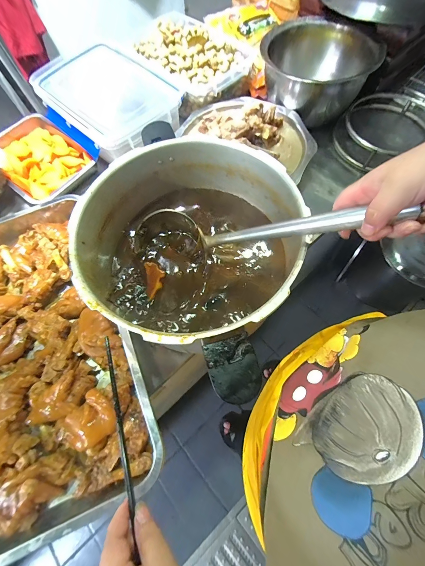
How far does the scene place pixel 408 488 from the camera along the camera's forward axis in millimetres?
144

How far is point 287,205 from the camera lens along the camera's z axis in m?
0.40

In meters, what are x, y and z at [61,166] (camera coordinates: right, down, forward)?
(-0.390, -0.300, 0.643)

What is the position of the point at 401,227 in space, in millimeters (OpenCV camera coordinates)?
(188, -55, 249)

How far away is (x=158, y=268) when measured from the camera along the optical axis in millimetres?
442

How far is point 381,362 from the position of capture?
202 millimetres

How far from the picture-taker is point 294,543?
0.17 meters

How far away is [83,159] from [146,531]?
0.76 m

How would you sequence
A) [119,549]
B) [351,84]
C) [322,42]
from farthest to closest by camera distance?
[322,42] > [351,84] > [119,549]

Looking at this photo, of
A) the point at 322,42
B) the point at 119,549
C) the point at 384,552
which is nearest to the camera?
the point at 384,552

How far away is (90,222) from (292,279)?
0.32m

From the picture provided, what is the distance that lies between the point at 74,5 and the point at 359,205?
55.88 inches

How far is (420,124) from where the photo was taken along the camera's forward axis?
2.271 ft

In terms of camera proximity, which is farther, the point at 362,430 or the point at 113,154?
the point at 113,154

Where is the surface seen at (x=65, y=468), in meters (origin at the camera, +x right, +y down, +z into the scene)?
(-0.236, 0.298, 0.403)

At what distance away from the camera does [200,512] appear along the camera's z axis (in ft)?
3.36

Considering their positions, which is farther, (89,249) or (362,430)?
(89,249)

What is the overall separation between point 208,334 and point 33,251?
48.2 cm

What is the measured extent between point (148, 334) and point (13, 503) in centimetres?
36.0

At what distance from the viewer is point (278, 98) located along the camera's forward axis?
65.8 cm

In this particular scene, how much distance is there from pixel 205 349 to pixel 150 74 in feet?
2.34

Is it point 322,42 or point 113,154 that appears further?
point 322,42

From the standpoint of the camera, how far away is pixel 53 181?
623 millimetres
